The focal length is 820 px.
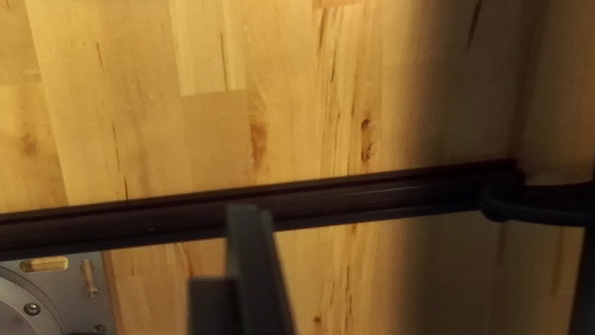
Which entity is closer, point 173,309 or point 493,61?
point 493,61

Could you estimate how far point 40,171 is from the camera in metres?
0.441

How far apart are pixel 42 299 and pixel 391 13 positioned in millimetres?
253

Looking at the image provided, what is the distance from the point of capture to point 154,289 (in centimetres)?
48.3

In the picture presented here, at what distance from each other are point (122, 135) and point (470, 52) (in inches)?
7.36

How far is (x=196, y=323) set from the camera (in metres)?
0.122

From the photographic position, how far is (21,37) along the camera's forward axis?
1.337 ft

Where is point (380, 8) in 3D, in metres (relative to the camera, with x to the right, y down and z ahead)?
(0.039, -0.078, 0.433)

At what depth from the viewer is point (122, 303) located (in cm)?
48.5

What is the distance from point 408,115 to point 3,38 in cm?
21.8

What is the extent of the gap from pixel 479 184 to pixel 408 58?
0.083 m

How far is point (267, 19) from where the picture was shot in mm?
425

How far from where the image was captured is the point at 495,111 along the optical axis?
470mm

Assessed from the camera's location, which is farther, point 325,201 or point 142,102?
point 325,201

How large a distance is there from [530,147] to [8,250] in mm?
299

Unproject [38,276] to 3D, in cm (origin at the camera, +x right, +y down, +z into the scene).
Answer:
(-15.3, 6.4, 46.6)

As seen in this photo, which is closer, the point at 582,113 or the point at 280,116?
the point at 280,116

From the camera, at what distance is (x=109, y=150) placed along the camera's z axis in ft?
1.452

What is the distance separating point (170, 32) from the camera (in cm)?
42.0

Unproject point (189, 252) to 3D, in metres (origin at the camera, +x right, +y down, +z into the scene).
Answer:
(-0.063, 0.049, 0.473)

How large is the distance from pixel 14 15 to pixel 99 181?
10.1 centimetres
